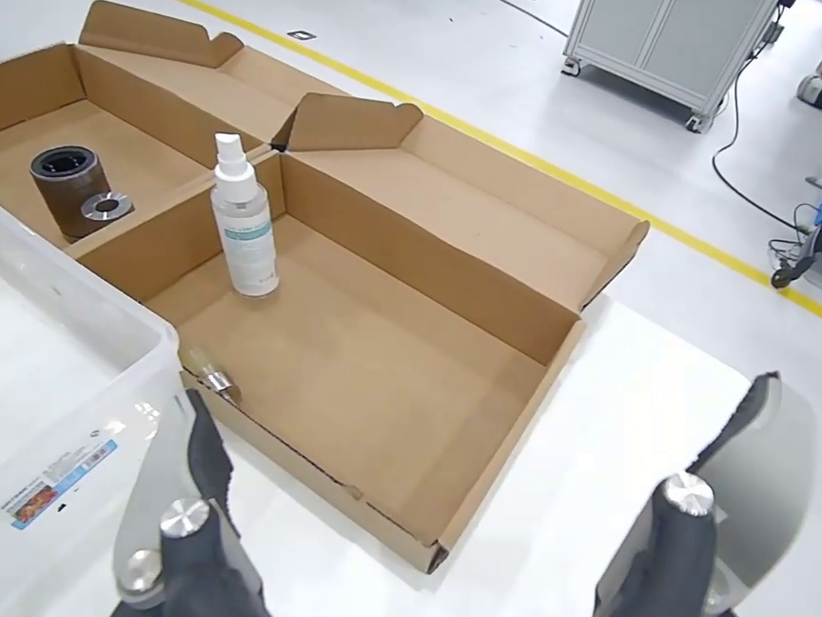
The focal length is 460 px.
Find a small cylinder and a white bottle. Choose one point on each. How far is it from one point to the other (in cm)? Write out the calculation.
Small cylinder: pixel (68, 173), depth ≈ 34.5 cm
White bottle: pixel (241, 201), depth ≈ 32.8 cm
Gap across the image ≈ 15.7 cm
Depth gap = 34.5 - 32.8 = 1.7 cm
Straight-line distance = √(gap across the image² + depth gap²) = √(15.7² + 1.7²) = 15.8 cm
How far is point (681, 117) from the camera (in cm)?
241.3
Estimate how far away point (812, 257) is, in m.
1.52
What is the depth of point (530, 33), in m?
2.79
